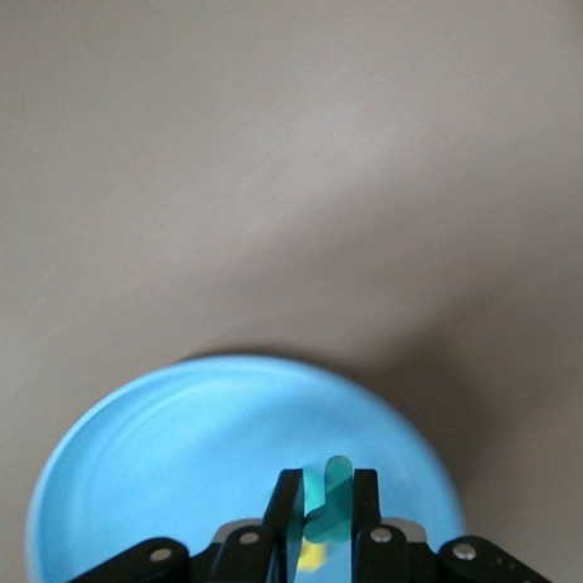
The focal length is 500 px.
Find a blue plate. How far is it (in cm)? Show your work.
Pixel: (180, 455)
Opposite edges: (37, 485), (424, 441)
Size in pixels = √((424 - 37)² + (485 - 441)²) = 389 px
Physical size ≈ 17.2 cm
Depth = focal length · physical size / size in pixels = 500 · 17.2 / 389 = 22.1 cm
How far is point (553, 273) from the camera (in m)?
0.221
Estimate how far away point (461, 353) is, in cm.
22.8
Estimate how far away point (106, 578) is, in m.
0.100
